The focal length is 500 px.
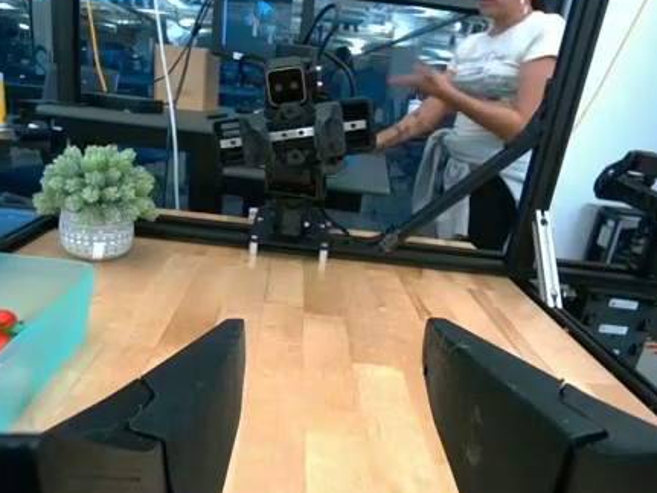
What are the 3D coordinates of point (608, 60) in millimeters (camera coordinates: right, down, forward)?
(1418, -945, 2622)

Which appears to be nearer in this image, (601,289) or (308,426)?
(308,426)

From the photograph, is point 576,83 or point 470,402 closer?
point 470,402

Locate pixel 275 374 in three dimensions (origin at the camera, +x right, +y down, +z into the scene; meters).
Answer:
(-0.049, 0.115, 0.439)

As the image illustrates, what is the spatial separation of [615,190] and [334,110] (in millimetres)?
521

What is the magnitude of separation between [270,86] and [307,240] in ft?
0.853

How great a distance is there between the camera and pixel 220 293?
0.587 meters

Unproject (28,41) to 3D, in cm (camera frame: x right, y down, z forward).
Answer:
(-163.0, -110.9, 256.4)

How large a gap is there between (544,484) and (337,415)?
35.1 centimetres

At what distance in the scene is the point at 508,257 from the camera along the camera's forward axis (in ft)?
2.619

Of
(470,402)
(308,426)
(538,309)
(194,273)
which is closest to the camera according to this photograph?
(470,402)

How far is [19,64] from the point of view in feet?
8.467

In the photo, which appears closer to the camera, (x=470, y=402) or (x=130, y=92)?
(x=470, y=402)

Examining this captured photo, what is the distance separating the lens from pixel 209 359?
3.24 inches

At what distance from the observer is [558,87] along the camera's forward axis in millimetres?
721

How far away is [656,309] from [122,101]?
3.765ft

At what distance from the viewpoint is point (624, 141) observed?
9.232 feet

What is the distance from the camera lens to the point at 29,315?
453mm

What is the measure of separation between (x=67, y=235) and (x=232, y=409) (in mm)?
605

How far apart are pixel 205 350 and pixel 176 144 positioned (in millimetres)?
1061

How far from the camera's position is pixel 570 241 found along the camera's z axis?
328.8cm

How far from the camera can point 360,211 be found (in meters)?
1.061

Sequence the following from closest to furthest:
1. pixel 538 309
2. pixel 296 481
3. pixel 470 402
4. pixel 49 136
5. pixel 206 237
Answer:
pixel 470 402 < pixel 296 481 < pixel 538 309 < pixel 206 237 < pixel 49 136
